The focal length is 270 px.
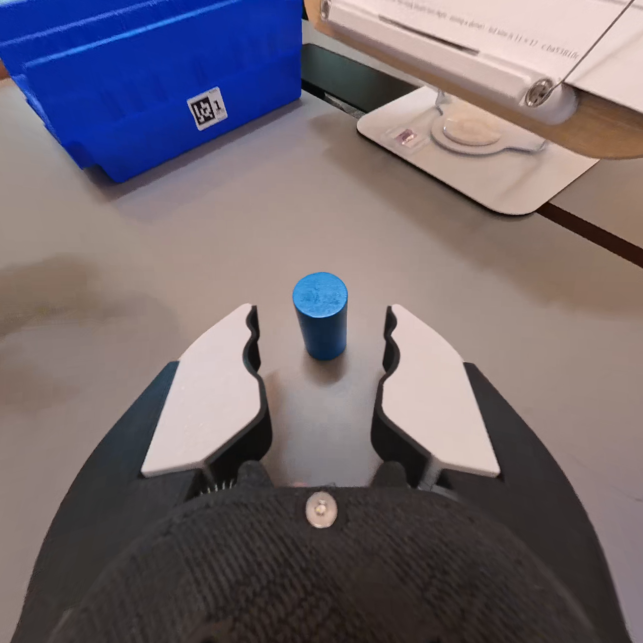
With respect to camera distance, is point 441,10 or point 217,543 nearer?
point 217,543

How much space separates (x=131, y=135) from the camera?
27.3 centimetres

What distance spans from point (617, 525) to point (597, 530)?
0.011 metres

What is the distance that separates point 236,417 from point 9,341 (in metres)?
0.259

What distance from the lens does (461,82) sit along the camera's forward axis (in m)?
0.169

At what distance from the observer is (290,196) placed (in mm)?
275

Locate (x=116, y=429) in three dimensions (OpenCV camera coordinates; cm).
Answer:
(-5.2, 2.7, 6.8)

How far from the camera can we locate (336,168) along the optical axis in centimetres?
29.2

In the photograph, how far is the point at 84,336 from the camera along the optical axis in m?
0.208

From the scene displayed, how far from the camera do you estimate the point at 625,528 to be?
0.136 meters

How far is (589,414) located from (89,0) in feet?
2.098

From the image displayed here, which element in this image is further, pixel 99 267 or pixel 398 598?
pixel 99 267

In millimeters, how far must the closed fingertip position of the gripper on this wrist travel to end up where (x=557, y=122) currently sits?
169

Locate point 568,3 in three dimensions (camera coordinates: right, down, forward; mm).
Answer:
(124, -159, 135)

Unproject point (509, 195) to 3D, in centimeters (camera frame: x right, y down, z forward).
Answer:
(17.5, -11.8, 25.2)

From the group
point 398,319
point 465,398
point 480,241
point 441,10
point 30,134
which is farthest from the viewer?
point 30,134

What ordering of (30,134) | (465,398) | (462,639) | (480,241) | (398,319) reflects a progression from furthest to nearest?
(30,134)
(480,241)
(398,319)
(465,398)
(462,639)

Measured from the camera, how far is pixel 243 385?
81mm

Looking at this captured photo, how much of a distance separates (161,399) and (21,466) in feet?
0.584

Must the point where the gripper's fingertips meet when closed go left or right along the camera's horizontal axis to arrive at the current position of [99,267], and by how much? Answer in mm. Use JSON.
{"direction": "left", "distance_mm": 200}

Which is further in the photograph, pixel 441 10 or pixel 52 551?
pixel 441 10

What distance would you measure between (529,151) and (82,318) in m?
0.448

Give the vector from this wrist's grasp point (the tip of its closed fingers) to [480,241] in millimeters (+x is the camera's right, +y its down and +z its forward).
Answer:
(137, -61, 88)

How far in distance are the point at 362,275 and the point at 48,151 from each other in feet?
1.416

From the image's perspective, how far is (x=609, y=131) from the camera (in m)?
0.141

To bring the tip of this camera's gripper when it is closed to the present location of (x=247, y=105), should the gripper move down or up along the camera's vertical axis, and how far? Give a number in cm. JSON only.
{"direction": "up", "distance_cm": 25.6}

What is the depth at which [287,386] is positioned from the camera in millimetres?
181
